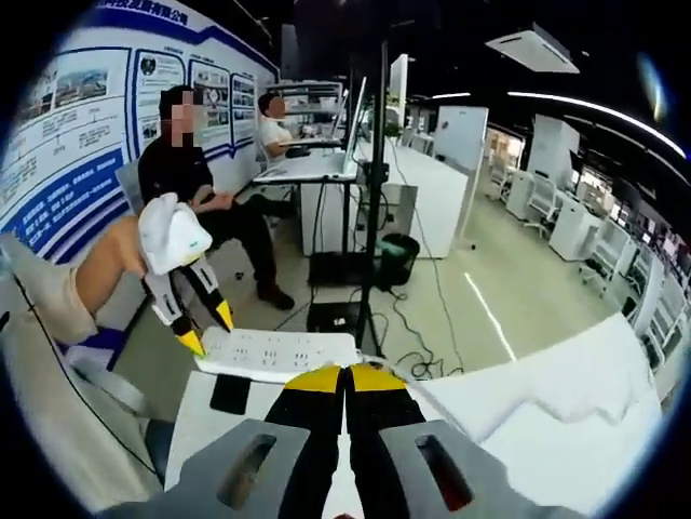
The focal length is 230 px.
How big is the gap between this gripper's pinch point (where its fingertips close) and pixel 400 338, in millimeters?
1153

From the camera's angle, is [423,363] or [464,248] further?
[464,248]

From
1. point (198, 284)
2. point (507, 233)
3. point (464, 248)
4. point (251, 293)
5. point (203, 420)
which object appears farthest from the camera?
point (507, 233)

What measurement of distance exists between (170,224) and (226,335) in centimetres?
18.7

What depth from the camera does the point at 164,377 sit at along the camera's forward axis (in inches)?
33.24

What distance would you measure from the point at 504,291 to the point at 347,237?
136.1 cm

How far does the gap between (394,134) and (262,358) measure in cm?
277.9

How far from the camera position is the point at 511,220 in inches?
113.30

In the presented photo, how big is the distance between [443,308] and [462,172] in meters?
1.264

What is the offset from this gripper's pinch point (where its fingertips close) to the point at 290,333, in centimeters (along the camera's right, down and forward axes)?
(-8.8, 4.5, 18.1)

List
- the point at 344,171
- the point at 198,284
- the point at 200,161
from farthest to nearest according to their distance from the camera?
the point at 200,161, the point at 344,171, the point at 198,284

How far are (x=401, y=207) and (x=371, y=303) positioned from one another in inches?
28.88

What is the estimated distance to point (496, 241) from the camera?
2206 millimetres

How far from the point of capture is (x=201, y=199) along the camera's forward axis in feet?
3.236

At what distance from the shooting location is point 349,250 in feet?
5.774

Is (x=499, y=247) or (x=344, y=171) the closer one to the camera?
(x=344, y=171)

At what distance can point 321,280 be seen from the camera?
1.549 metres

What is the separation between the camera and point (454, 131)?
1.806m

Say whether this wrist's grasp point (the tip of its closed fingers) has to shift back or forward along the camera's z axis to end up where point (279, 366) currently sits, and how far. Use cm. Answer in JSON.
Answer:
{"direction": "forward", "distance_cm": 13.1}

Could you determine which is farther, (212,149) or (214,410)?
(212,149)

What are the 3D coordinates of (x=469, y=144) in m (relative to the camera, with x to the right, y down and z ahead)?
(1.097, -1.044, 1.587)

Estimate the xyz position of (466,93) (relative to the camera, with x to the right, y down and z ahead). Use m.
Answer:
(2.459, -3.402, 3.118)

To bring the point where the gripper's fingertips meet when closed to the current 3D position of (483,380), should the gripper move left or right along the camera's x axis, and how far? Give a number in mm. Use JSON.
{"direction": "right", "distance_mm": 188}

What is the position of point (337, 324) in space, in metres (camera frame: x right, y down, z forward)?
(-0.038, 0.332, 1.193)

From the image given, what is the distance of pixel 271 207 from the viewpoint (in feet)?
3.770

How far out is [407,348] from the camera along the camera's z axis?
112.7 centimetres

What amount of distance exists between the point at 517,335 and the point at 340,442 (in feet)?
5.066
